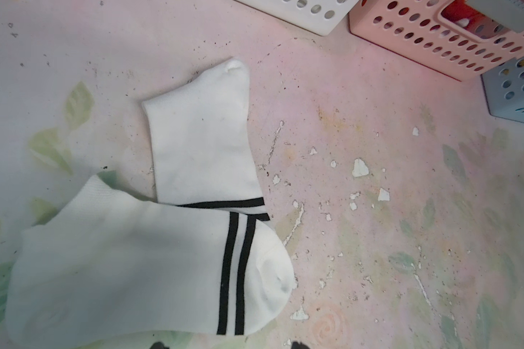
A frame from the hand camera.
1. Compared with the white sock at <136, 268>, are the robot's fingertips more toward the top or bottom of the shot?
The robot's fingertips are nearer the bottom of the shot than the white sock at <136, 268>.
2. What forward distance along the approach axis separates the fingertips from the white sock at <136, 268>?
0.058m from the fingertips.
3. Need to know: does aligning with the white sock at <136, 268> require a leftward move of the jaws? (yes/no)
Yes
